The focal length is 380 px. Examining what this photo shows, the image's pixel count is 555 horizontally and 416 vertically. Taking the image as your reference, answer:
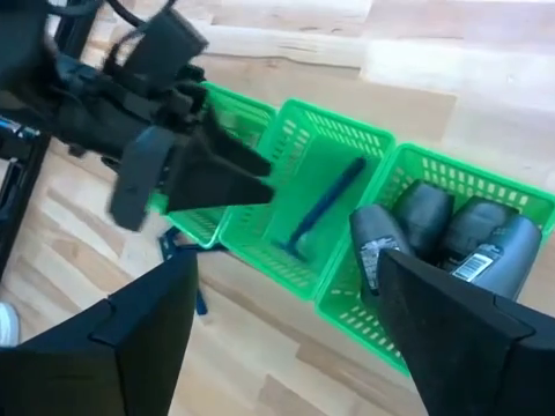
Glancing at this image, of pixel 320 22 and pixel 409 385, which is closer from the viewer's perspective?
pixel 409 385

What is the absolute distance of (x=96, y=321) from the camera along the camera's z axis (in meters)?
0.06

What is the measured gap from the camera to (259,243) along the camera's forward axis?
1.299 ft

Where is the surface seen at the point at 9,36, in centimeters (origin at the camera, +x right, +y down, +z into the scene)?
(-12.8, -8.2, 17.2)

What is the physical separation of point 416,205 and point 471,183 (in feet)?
0.13

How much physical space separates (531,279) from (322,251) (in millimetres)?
167

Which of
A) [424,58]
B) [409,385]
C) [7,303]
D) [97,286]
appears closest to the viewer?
[409,385]

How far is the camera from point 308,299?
31.1 centimetres

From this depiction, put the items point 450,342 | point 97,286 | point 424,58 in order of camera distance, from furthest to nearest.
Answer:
point 97,286 > point 424,58 > point 450,342

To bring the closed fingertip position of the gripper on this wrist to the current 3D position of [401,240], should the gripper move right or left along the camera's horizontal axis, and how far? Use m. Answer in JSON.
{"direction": "right", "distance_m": 0.082}

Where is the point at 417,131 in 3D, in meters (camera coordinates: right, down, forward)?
(0.126, -0.069, 0.342)

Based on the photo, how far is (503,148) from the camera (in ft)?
1.01

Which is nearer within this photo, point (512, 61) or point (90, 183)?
point (512, 61)

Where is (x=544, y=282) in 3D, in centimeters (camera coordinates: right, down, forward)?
(19.5, 5.5, 28.1)

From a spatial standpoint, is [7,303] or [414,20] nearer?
[414,20]

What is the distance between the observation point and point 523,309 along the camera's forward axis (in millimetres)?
71

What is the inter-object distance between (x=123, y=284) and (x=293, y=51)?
14.50 inches

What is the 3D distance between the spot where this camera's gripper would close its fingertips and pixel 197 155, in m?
0.15

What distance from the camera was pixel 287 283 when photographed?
0.33m

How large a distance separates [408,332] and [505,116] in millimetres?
287

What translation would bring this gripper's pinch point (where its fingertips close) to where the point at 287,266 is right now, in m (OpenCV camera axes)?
(0.004, 0.039, 0.265)

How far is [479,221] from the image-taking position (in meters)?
0.27

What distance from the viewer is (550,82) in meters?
0.30

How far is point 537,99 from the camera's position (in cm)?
30.1

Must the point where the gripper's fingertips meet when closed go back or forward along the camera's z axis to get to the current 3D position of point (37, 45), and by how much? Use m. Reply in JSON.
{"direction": "forward", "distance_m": 0.072}

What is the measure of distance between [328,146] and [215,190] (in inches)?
6.27

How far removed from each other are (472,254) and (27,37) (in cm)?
27.8
